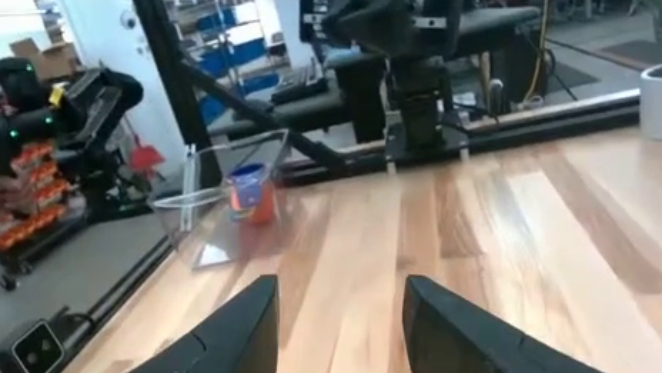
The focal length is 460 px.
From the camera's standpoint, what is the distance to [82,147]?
815 mm

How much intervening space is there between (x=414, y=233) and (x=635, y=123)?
1.255ft

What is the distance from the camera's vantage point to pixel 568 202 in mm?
502

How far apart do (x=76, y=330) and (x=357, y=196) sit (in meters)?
0.394

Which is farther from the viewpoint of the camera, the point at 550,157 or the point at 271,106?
the point at 271,106

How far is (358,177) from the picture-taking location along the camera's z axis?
0.741 m

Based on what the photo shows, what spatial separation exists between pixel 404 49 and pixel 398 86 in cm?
17.2

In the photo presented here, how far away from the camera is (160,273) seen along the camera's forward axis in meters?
0.580

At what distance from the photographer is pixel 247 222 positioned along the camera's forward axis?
1.788 ft

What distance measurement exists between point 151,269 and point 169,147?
14.407 feet

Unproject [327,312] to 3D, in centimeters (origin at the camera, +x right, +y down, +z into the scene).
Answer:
(-0.4, 11.5, 41.6)

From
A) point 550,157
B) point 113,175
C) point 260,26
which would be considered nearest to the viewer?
point 550,157

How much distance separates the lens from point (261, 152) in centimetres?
70.7

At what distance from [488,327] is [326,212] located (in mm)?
563

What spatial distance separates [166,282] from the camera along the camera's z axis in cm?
55.3

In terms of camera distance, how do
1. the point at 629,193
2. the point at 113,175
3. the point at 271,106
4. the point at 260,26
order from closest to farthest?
1. the point at 629,193
2. the point at 113,175
3. the point at 271,106
4. the point at 260,26

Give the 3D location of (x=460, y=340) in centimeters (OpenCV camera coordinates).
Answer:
(2.1, 2.5, 7.5)

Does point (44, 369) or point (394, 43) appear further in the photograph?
point (394, 43)

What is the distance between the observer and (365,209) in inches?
24.22

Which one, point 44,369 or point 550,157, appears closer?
point 44,369

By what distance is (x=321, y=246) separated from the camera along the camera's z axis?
545 mm

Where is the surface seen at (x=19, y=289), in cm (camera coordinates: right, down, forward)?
(-210.6, 69.0, 292.3)

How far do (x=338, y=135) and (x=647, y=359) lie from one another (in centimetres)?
89.9
